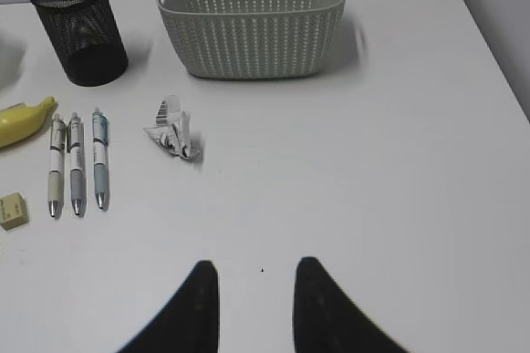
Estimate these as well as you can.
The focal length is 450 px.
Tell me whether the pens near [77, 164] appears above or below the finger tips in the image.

Above

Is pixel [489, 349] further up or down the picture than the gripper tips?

Down

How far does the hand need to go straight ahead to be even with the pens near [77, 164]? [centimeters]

~33.2 cm

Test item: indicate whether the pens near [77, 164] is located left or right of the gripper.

Left

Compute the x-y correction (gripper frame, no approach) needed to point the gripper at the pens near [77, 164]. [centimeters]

Left by 17.4 cm / down by 8.0 cm

